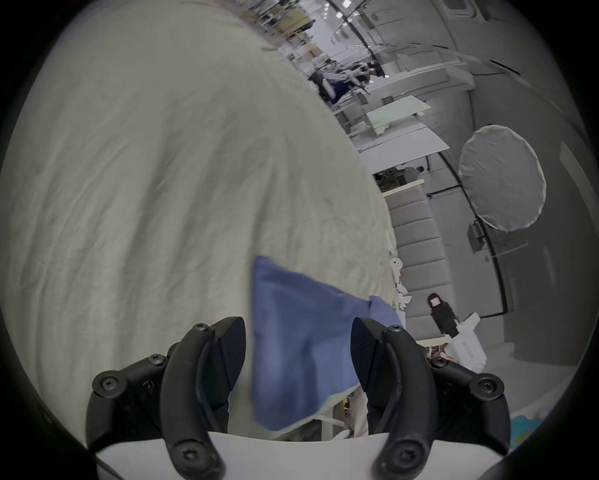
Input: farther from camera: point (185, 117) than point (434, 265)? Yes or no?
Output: no
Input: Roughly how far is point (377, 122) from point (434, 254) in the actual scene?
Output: approximately 3.563 m
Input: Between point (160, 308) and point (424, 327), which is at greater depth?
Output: point (424, 327)
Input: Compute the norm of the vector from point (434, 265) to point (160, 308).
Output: approximately 1.264 m
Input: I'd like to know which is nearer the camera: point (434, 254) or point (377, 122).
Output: point (434, 254)
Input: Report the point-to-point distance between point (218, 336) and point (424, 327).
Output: approximately 1.182 m
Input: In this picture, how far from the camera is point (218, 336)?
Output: approximately 0.075 m
